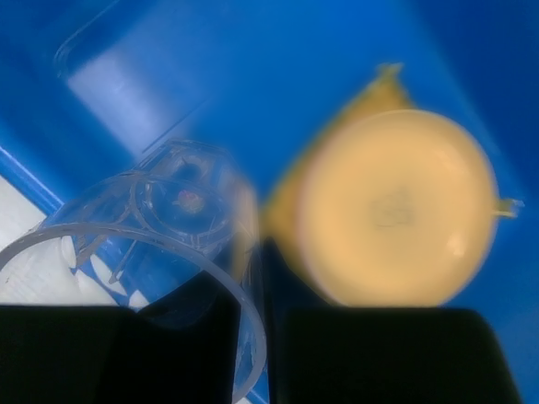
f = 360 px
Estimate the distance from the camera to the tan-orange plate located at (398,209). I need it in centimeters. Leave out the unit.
38

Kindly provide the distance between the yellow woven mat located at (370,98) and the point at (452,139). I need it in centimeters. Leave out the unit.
9

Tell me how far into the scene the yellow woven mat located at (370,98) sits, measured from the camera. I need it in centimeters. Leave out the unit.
36

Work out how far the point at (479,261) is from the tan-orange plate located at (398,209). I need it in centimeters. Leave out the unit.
10

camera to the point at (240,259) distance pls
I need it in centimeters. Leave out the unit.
11

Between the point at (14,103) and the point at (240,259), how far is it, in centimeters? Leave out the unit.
19

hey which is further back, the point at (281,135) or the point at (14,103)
point at (281,135)

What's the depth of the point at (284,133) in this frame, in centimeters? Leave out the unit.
35

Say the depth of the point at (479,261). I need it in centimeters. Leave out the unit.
38

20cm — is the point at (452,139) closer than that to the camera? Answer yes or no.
No

